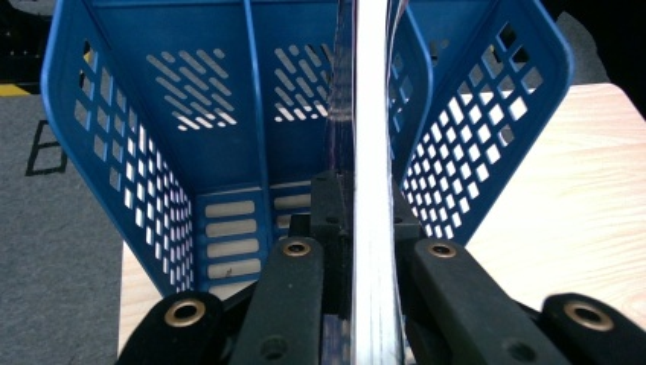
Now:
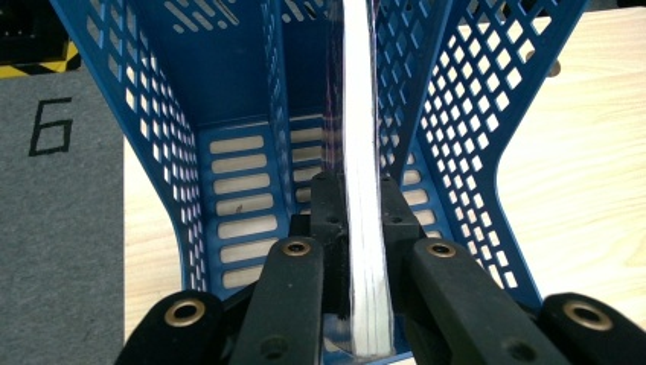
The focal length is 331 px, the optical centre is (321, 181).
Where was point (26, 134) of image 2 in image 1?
[24, 153]
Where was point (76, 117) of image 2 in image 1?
hidden
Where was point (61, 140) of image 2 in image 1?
[58, 161]
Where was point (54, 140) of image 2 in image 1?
[51, 160]
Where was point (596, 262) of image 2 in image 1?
hidden
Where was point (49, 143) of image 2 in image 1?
[46, 163]
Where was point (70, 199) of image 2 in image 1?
[64, 221]
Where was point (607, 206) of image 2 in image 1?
[566, 277]
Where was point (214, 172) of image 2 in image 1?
[207, 236]
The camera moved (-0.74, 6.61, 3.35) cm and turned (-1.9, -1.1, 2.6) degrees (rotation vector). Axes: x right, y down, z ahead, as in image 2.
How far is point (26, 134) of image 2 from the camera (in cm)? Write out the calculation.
In image 1: (24, 153)
Lens distortion: small
Corrected for the turn = (24, 153) rotated by (1.9, 1.1, -2.6) degrees = (33, 156)
Disparity in y = 156 - 134 = 22 px
Pixels from centre = 156 - 181 = -25 px
Depth = (focal length * move down - pixels from centre * move ahead) / disparity = (331 * 6.61 - (-25) * 3.35) / 22 = (2187.91 - (-83.75)) / 22 = 2271.66 / 22 = 103.3 cm
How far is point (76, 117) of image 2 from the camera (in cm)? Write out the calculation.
In image 1: hidden, so can't triangulate
Depth by eye: about 105.3 cm
